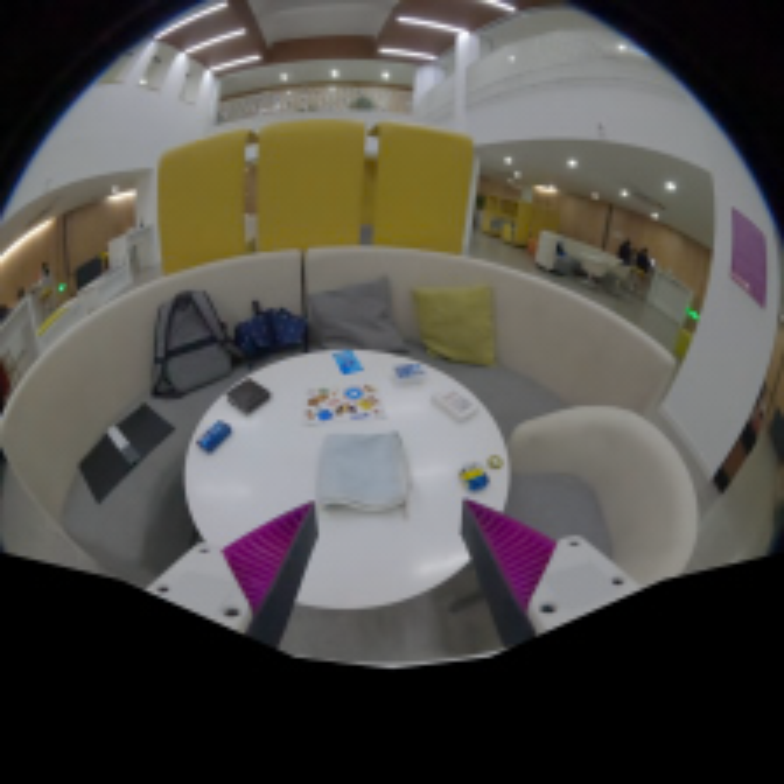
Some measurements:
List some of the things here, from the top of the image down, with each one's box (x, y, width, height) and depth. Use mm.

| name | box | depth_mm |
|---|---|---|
| gray pillow | [308, 276, 98, 78] | 1452 |
| yellow green pillow | [413, 287, 81, 77] | 1476 |
| gray backpack | [154, 290, 80, 109] | 1183 |
| dark blue bag | [234, 301, 74, 59] | 1345 |
| blue card | [332, 350, 32, 24] | 1002 |
| blue and white box | [392, 364, 35, 21] | 915 |
| black wallet | [228, 378, 42, 35] | 795 |
| sticker sheet | [304, 385, 81, 39] | 837 |
| white box | [434, 388, 46, 32] | 833 |
| blue case | [196, 420, 35, 32] | 663 |
| light blue folded cloth | [315, 430, 95, 81] | 651 |
| blue and yellow object | [458, 462, 32, 32] | 637 |

